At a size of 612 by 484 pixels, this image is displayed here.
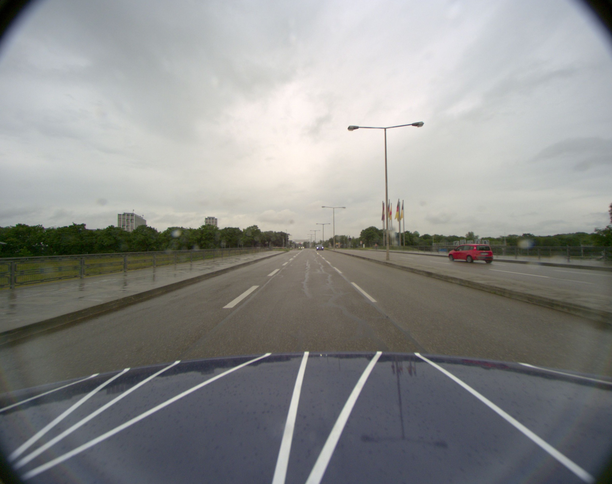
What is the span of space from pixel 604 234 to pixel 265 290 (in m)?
26.0

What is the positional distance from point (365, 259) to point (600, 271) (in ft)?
45.6

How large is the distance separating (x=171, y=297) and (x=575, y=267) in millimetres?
23104

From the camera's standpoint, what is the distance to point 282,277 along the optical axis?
11.4 metres

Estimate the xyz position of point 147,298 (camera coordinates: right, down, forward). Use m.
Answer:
(-5.33, 1.79, 7.16)

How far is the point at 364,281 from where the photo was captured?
940 cm

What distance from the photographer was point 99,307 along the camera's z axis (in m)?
5.79

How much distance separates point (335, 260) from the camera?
74.0 feet

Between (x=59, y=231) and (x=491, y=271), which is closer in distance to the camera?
(x=491, y=271)

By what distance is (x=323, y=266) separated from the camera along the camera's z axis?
16635mm

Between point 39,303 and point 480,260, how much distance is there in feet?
74.7

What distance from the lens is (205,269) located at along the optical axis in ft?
46.2

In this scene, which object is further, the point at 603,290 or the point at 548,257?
the point at 548,257

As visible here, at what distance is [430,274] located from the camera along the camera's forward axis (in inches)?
369

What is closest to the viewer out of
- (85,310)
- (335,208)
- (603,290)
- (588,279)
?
(85,310)

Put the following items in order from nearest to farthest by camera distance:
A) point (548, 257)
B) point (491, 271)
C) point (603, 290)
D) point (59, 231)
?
point (603, 290) → point (491, 271) → point (548, 257) → point (59, 231)

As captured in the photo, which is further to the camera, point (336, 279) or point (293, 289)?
point (336, 279)

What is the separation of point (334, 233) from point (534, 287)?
143ft

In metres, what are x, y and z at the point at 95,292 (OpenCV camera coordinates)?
(-7.43, 1.69, 7.55)

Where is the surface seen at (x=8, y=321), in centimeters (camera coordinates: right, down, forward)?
(-658, 168, 473)

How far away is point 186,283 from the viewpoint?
946 cm

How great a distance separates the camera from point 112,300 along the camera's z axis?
6.44m

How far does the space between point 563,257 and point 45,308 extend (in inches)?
1249
